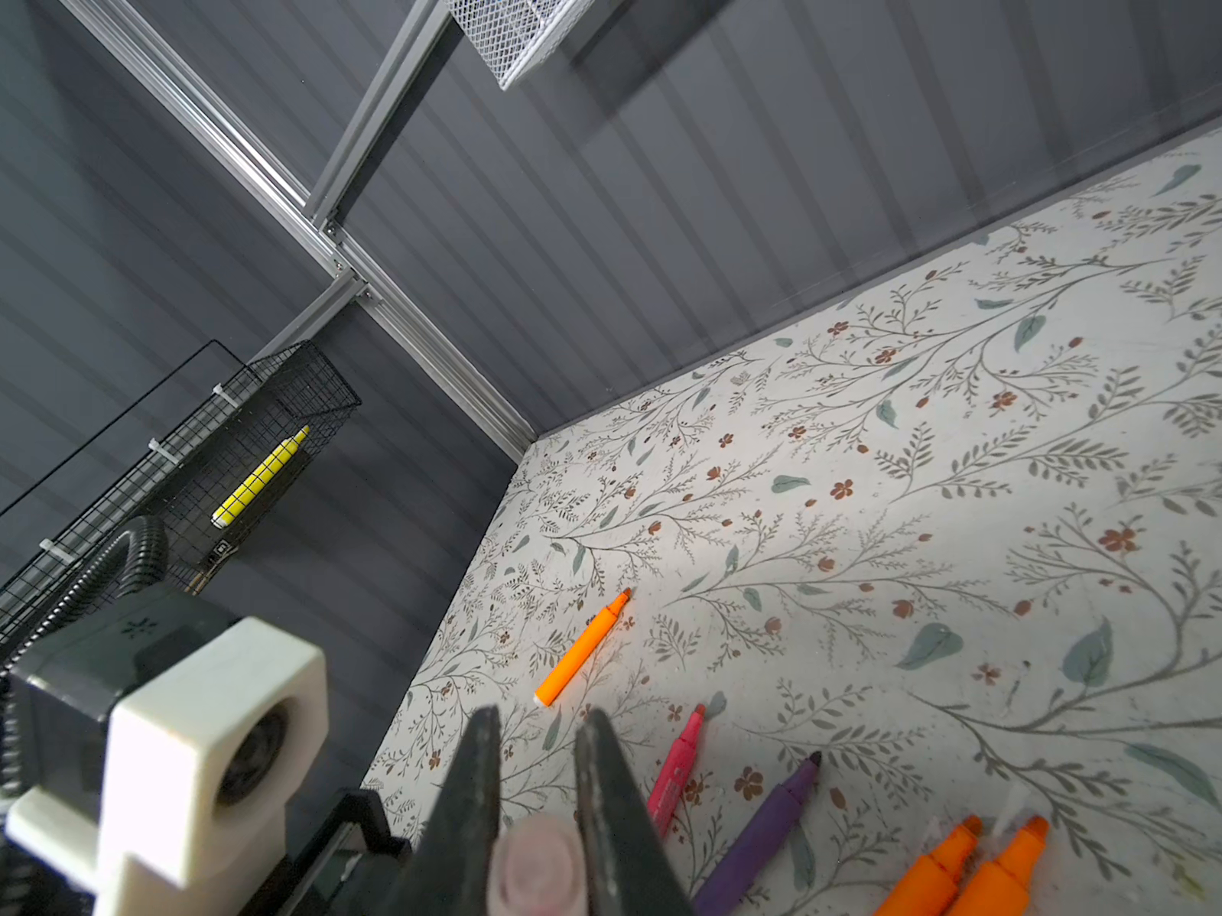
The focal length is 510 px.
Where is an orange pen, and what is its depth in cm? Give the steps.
Pixel: (606, 616)
Opposite edges: (539, 703), (629, 589)
Span in pixels = sqrt((629 - 539)^2 + (703 - 589)^2) = 145 px
Physical span ≈ 11.9 cm
Distance from the camera = focal length * physical span / span in pixels = 510 * 11.9 / 145 = 41.9 cm
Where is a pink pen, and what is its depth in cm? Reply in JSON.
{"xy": [673, 778], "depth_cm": 31.5}
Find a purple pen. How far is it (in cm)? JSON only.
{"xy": [780, 810], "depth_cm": 26.4}
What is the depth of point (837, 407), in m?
0.43
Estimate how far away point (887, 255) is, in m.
0.52
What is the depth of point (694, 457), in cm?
52.7
